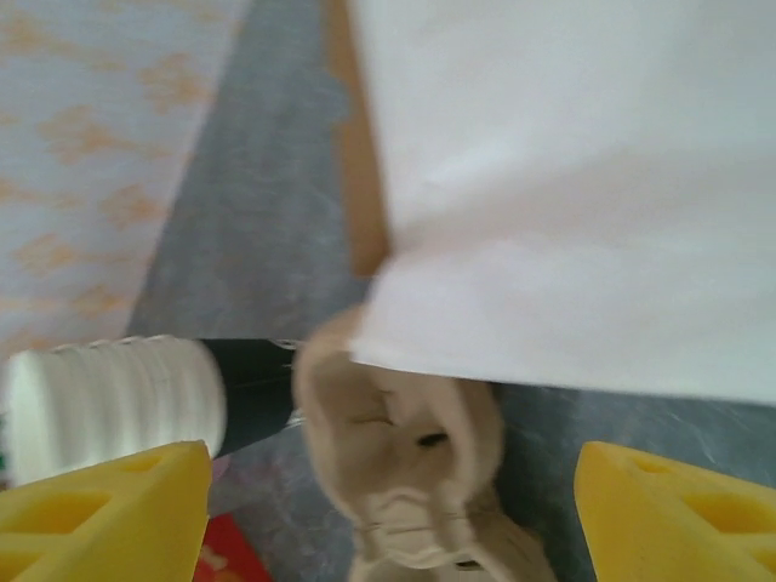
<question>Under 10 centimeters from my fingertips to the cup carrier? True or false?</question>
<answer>False.</answer>
